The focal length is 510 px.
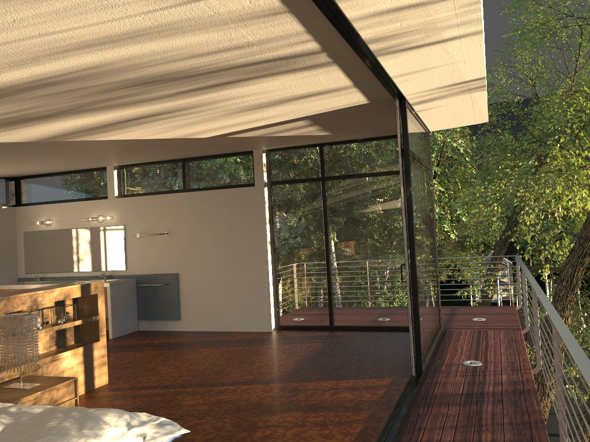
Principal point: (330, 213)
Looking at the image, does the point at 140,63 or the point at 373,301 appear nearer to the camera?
the point at 140,63

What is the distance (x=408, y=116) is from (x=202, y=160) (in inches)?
142

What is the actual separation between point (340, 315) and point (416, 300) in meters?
2.27

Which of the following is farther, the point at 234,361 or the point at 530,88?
the point at 530,88

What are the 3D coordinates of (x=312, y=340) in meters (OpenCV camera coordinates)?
(-0.22, 1.55, 6.19)

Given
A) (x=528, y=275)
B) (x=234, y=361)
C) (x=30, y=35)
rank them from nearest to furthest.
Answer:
(x=30, y=35) → (x=528, y=275) → (x=234, y=361)

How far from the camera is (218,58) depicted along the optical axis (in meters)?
2.96

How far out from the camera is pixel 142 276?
7.47m

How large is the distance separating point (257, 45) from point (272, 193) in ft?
13.7

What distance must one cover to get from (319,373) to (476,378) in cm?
142

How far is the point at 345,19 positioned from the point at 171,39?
923 millimetres

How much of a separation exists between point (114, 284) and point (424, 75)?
17.2 feet

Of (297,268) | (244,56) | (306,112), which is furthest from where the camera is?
(297,268)

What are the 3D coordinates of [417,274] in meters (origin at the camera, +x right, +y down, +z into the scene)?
(0.79, 0.56, 4.66)

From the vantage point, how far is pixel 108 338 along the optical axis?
7020mm

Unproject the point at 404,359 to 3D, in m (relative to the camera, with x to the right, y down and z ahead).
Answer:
(0.74, 1.46, 5.09)

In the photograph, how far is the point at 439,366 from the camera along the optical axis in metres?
4.75

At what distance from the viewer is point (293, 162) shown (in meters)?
6.90

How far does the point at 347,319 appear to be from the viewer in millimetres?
6646

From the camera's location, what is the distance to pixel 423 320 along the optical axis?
4.86 metres

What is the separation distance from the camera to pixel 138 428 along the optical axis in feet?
7.43

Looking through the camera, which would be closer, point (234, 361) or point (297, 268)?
point (234, 361)

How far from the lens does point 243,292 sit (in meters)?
6.99
